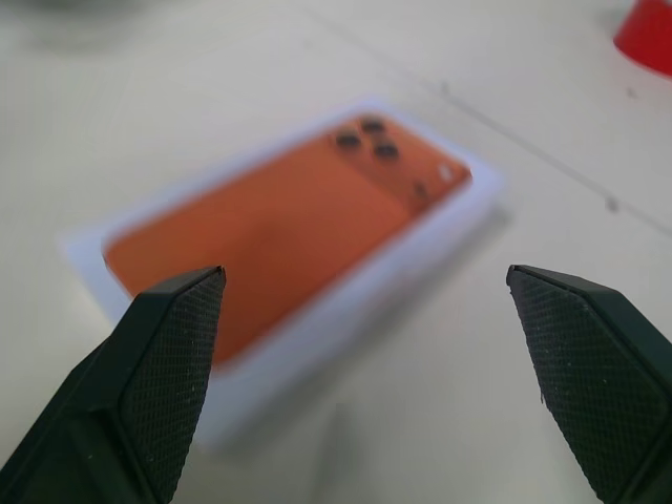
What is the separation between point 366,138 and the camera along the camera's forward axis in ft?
0.71

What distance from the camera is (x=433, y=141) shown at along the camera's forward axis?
23.3 cm

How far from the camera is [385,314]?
0.568ft

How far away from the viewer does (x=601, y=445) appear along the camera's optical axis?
6.9 centimetres

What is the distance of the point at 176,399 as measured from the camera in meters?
0.07

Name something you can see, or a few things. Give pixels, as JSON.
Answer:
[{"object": "lid", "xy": [285, 221]}]

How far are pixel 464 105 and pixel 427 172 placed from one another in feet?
0.42

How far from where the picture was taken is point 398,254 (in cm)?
17.0

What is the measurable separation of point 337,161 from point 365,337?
88 mm

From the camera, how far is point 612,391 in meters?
0.07

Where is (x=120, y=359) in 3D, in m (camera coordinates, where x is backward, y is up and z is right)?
(-0.061, -0.016, -0.031)

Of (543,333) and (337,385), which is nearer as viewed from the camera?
(543,333)

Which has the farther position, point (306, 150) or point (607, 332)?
point (306, 150)

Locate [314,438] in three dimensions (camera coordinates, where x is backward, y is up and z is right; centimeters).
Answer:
(-14.2, -6.4, -0.6)

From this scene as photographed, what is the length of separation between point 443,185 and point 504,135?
0.369 ft

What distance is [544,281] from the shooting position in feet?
0.29

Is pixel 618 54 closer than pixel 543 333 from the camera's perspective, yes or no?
No
